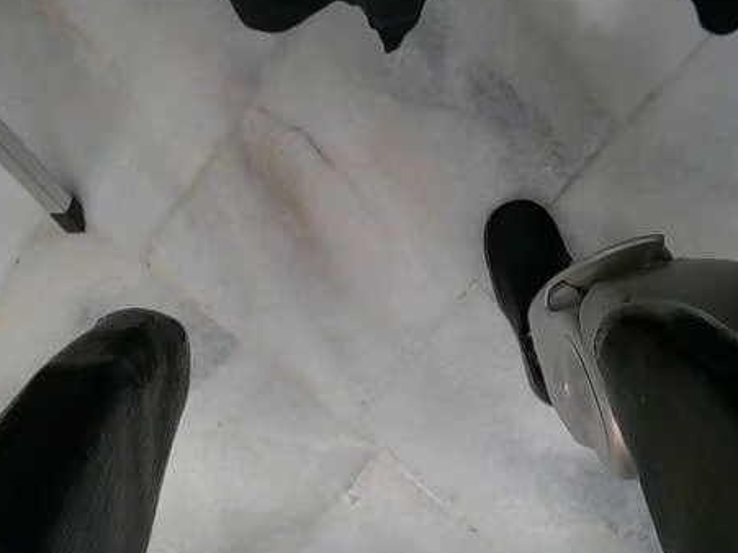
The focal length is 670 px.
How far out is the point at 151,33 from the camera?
2.098 ft

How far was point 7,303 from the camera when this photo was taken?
691 mm

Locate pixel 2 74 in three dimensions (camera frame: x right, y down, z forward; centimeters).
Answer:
(-37.2, -20.5, 66.8)

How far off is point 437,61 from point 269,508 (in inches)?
18.83

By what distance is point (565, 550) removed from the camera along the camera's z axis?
644 millimetres

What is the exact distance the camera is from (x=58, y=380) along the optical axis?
73 millimetres

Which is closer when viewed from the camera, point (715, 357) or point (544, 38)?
point (715, 357)

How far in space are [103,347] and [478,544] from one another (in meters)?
0.65

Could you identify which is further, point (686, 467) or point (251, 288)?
point (251, 288)

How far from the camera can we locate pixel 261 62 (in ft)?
2.07

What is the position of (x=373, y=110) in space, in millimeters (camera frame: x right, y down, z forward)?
(4, -155, 623)

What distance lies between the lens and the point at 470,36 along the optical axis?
0.60 m

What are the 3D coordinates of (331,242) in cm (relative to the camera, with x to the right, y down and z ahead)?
(-3.7, -3.2, 64.4)

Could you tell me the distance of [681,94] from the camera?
584 millimetres

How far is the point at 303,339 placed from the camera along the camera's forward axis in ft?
2.17

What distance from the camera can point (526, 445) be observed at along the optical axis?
2.089ft

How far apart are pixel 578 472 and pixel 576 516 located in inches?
1.80

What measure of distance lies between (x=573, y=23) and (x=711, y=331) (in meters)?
0.57

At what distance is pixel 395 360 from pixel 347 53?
29.4 centimetres

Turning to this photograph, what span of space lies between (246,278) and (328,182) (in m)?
0.13

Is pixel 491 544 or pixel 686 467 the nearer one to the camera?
pixel 686 467
